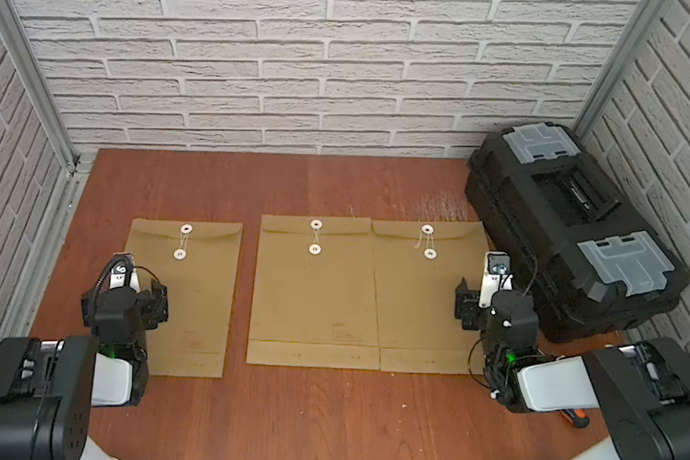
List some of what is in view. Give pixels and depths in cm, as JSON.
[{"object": "black plastic toolbox", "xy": [542, 203], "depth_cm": 93.9}]
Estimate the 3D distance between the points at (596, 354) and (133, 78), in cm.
96.7
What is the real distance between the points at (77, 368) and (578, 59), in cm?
108.2
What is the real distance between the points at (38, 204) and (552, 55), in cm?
113.5
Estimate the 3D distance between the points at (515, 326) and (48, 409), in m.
0.586
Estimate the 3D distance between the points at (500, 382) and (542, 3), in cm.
69.9
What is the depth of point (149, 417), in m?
0.860
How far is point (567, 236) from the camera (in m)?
0.887
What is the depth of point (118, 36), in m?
1.030
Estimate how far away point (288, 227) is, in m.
1.099
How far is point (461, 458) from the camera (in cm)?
82.3
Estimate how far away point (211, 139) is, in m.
1.234
